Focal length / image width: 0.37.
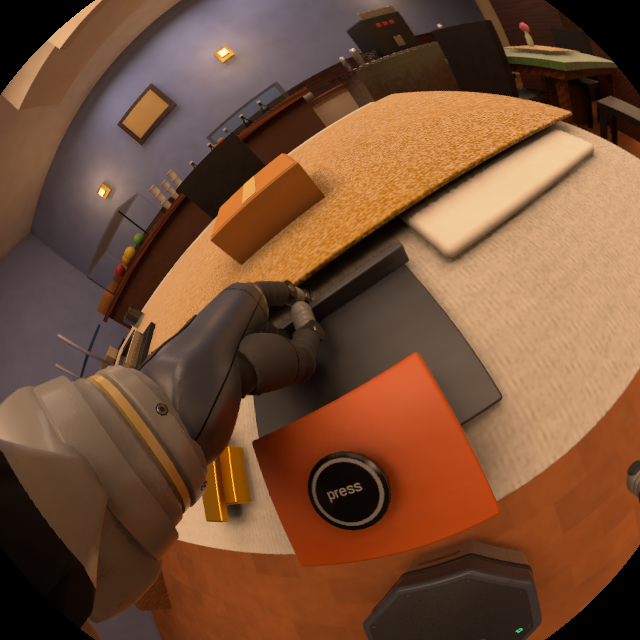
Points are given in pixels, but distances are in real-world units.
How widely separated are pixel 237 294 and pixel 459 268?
160 millimetres

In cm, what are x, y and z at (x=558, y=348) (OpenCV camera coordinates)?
(14.6, 1.8, 9.1)

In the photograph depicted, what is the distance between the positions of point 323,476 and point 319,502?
0.042ft

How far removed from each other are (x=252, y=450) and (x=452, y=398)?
174mm

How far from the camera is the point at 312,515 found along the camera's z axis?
0.084 m

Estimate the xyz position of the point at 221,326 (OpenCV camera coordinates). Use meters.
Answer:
(-0.042, 0.003, 0.094)

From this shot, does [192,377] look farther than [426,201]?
No

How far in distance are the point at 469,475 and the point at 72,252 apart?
5.020 m

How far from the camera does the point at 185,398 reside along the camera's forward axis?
64 millimetres

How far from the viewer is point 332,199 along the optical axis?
0.261m

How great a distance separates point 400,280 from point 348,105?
2231 millimetres

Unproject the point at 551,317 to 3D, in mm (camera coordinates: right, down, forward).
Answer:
(150, -2, 100)

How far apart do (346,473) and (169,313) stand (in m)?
0.517

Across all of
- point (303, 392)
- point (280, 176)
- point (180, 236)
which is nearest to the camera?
point (303, 392)

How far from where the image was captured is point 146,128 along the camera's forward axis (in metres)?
1.673

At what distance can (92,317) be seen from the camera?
8.503 feet

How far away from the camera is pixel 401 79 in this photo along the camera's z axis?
1115mm

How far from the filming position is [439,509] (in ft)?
0.202

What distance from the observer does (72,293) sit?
233.5 centimetres

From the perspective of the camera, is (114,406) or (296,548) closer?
(114,406)

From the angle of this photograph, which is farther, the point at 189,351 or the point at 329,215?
the point at 329,215

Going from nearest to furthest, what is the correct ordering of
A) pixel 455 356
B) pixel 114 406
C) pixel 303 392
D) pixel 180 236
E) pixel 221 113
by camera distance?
1. pixel 114 406
2. pixel 455 356
3. pixel 303 392
4. pixel 180 236
5. pixel 221 113

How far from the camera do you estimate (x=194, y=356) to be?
0.242ft
